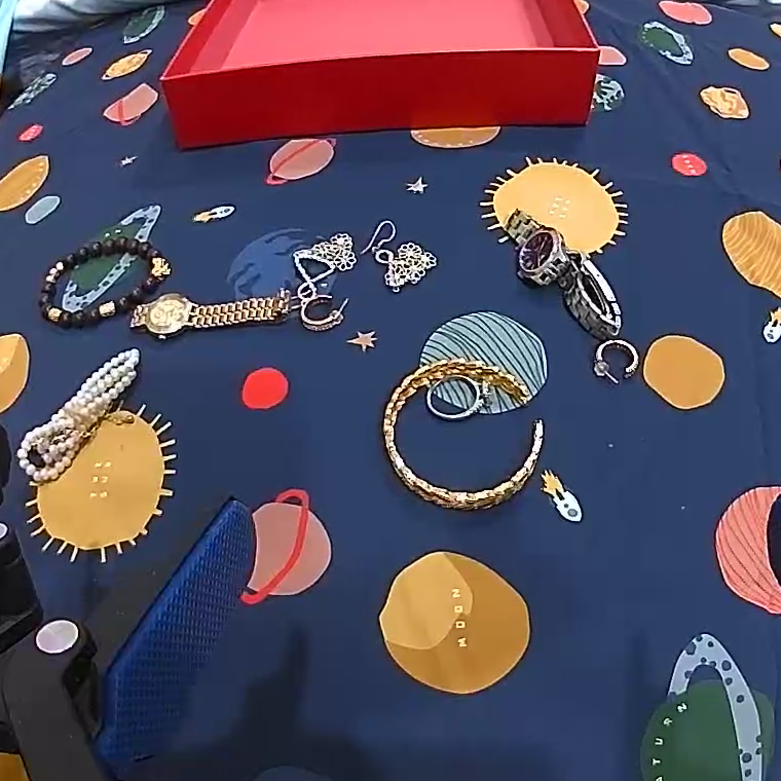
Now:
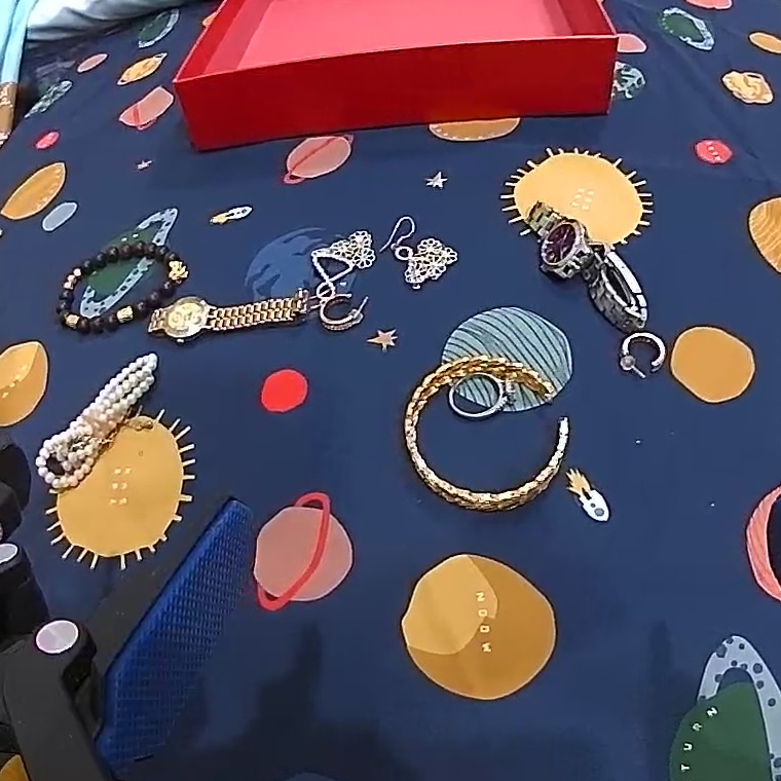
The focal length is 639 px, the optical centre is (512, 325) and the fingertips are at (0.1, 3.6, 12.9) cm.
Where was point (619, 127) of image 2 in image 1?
[597, 139]
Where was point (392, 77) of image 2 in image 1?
[376, 82]
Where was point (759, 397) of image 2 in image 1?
[729, 404]
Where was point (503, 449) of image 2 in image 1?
[479, 450]
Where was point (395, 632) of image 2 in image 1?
[373, 627]
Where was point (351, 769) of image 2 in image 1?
[331, 763]
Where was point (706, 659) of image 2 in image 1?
[676, 656]
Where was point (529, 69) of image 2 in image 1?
[511, 78]
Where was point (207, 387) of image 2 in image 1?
[188, 384]
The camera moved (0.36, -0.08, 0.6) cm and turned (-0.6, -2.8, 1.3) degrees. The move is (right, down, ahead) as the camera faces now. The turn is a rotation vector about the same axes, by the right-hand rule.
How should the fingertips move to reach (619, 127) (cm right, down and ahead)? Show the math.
Match in image 1: (597, 139)
Lens distortion: small
Without the rotation = (597, 139) rotated by (0.6, 2.8, -1.3) degrees = (625, 128)
Parallax in x = 625 - 619 = 6 px, too small to triangulate
Estimated depth ≈ 33.6 cm
Right of the camera ≈ 5.9 cm
Down from the camera ≈ -10.8 cm
Offset = (right, down, depth) - fingertips = (5.9, -10.8, 33.6) - (0.1, 3.6, 12.9) = (5.8, -14.4, 20.7) cm
If I closed now, would that point be between the fingertips? no
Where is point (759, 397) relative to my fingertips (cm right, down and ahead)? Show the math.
Match in image 1: (729, 404)
Lens distortion: small
Without the rotation = (729, 404) rotated by (0.6, 2.8, -1.3) degrees = (766, 393)
Parallax in x = 766 - 759 = 7 px, too small to triangulate
Estimated depth ≈ 23.3 cm
Right of the camera ≈ 9.6 cm
Down from the camera ≈ 2.8 cm
Offset = (right, down, depth) - fingertips = (9.6, 2.8, 23.3) - (0.1, 3.6, 12.9) = (9.5, -0.8, 10.4) cm
If I closed now, would that point be between the fingertips? no
